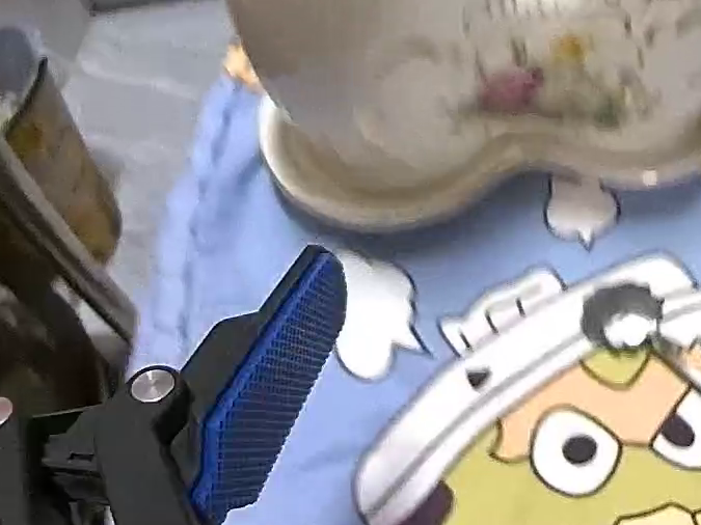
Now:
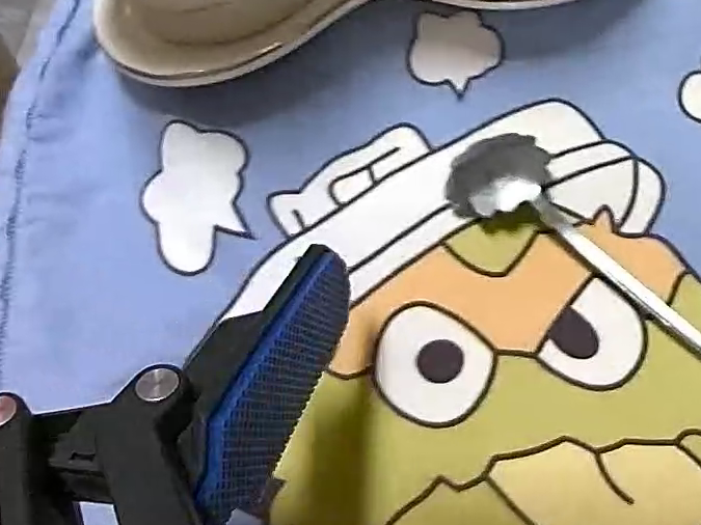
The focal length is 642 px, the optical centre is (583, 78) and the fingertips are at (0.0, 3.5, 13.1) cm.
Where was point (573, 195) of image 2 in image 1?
[676, 329]
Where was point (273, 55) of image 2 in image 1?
[443, 209]
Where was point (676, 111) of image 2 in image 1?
out of view
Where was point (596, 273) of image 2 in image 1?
[692, 386]
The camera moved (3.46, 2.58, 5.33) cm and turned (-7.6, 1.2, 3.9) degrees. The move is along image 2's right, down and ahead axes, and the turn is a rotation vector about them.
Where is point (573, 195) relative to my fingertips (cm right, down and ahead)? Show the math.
Same point in image 1: (676, 329)
Lens distortion: too large to triangulate
Estimated depth ≈ 16.2 cm
Right of the camera = (x − centre x) × depth ÷ focal length = (573 − 583) × 16.2 ÷ 642 = -0.3 cm
Down from the camera = (y − centre y) × depth ÷ focal length = (195 − 78) × 16.2 ÷ 642 = 3.0 cm
From the fingertips = (right, down, depth) − fingertips = (-0.3, 3.0, 16.2) − (0.0, 3.5, 13.1) = (-0.3, -0.5, 3.1) cm
Between the fingers? no
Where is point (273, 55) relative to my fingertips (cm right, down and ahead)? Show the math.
Same point in image 1: (443, 209)
Lens distortion: too large to triangulate
Estimated depth ≈ 15.8 cm
Right of the camera ≈ -8.3 cm
Down from the camera ≈ -0.6 cm
From the fingertips = (right, down, depth) − fingertips = (-8.3, -0.6, 15.8) − (0.0, 3.5, 13.1) = (-8.3, -4.1, 2.7) cm
Between the fingers? no
